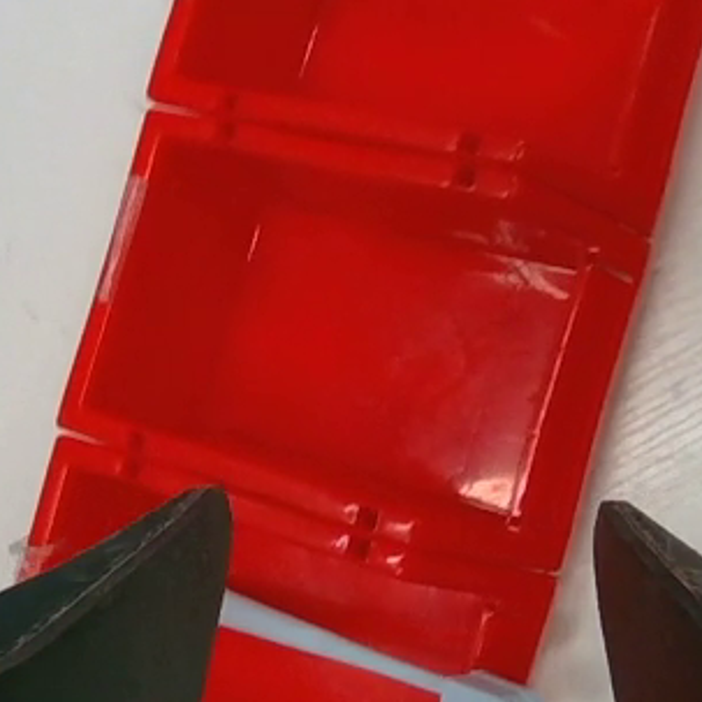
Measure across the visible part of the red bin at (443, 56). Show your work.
Real span ≈ 17.7 cm
Edges: (101, 282), (603, 412)
Span in the image = √((603 − 101)² + (412 − 282)²) = 519 px
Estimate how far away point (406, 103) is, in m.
0.371
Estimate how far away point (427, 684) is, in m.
0.314
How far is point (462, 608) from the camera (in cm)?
34.8
